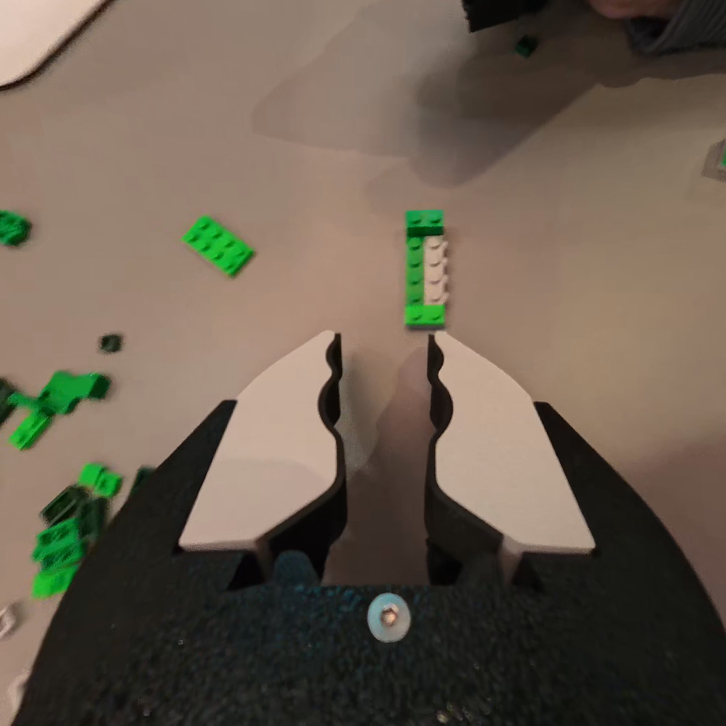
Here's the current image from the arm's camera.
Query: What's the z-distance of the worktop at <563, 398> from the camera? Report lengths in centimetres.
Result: around 14 cm
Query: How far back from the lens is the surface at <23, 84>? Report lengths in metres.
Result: around 0.22 m
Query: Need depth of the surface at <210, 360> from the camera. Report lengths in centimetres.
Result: around 17 cm
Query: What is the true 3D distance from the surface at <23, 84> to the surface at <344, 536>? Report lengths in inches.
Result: around 12 in
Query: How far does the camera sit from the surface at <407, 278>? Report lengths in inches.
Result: around 6 in
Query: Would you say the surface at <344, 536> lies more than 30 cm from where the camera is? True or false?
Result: false
